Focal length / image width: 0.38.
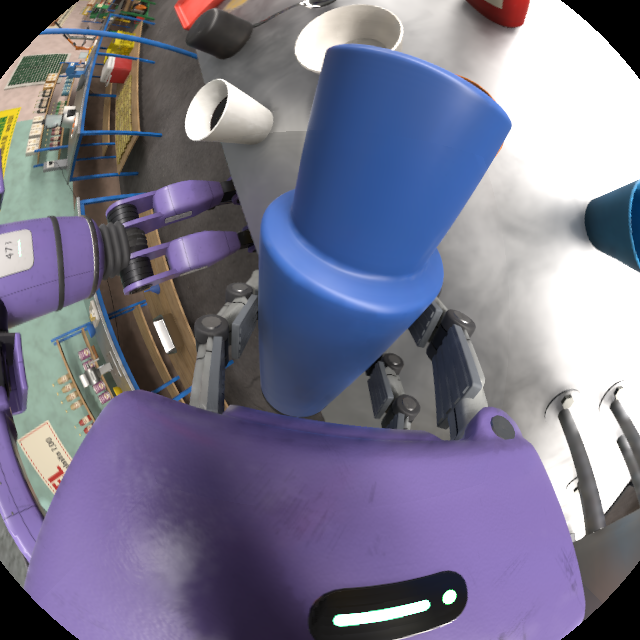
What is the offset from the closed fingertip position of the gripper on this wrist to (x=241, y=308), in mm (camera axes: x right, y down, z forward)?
(-40, 1, -37)

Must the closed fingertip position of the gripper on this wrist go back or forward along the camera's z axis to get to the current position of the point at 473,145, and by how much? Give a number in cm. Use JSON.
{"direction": "back", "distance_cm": 11.2}

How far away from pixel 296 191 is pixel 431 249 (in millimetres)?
46

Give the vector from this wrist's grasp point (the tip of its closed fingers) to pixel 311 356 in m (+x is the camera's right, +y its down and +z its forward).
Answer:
(-0.006, 0.021, -0.048)

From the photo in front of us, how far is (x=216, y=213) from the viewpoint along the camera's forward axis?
1.44 metres

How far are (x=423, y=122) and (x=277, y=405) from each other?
0.681 feet

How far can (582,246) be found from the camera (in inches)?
4.33

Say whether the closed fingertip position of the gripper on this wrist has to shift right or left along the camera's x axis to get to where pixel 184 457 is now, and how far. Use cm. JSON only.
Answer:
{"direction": "left", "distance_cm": 1.9}

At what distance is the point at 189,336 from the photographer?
1.63 metres

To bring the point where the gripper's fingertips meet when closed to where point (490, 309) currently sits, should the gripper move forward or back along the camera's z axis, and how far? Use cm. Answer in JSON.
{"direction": "forward", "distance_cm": 2.7}

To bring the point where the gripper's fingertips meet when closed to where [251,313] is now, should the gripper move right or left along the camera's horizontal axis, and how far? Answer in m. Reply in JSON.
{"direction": "left", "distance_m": 0.036}

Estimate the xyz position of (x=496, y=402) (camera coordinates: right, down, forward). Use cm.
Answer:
(18.4, 8.6, 19.4)

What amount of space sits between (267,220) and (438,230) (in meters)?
0.06

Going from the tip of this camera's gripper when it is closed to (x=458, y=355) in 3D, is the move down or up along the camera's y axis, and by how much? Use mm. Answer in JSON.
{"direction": "down", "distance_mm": 18}

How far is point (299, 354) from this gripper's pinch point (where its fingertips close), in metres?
0.05

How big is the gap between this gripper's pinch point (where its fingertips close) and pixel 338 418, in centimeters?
20.7

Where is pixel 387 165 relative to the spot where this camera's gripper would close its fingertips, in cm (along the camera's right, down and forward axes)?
(1.1, -2.7, -10.4)

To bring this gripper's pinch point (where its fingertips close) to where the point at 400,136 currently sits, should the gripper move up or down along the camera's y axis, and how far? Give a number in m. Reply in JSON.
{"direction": "up", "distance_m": 0.031}

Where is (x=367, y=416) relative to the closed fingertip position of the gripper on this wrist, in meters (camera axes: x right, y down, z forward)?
(0.055, 0.125, 0.130)

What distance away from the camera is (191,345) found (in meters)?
1.66
